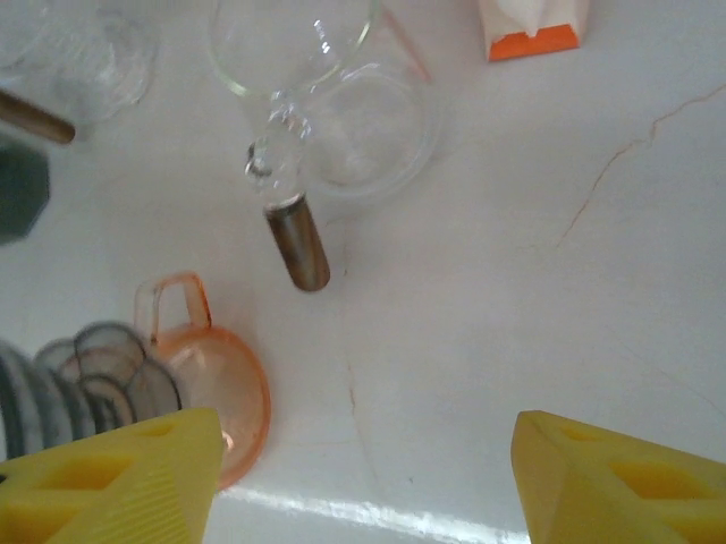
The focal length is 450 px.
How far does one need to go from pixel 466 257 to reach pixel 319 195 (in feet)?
0.334

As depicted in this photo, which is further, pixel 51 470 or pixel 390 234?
pixel 390 234

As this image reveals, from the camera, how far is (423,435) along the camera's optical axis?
0.823 feet

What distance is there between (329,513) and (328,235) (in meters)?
0.166

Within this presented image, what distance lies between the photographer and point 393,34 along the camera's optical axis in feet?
0.958

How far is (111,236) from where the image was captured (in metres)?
0.326

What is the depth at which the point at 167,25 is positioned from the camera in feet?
1.123

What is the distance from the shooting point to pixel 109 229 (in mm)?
328

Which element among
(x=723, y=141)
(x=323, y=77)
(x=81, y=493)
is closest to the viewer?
(x=81, y=493)

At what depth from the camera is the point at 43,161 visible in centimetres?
35.1

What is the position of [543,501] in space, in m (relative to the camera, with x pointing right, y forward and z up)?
(0.033, 0.079, -0.041)

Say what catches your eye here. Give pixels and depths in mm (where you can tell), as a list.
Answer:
- glass pitcher (340, 113)
- dripper (221, 397): 282 mm
- brown handle (297, 244): 211 mm

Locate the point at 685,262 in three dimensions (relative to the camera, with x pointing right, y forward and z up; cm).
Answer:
(16.9, 23.0, 0.5)

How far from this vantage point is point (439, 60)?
28.1 cm

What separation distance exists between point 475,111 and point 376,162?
68 mm

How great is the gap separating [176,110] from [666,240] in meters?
0.330

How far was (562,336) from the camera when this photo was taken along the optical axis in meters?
0.240

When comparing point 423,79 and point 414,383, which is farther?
point 423,79
